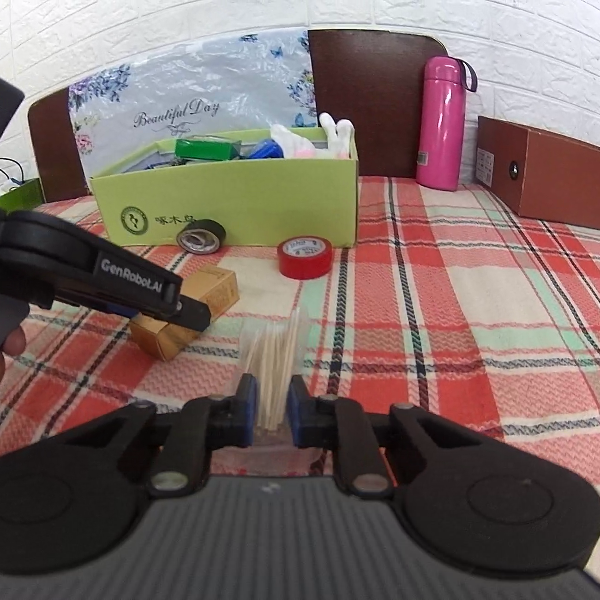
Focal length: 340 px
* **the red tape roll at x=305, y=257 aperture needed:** 4.5 cm
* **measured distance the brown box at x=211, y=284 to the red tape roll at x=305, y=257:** 8.1 cm
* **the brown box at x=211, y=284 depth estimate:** 23.8 cm
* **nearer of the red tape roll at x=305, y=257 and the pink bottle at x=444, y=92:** the red tape roll
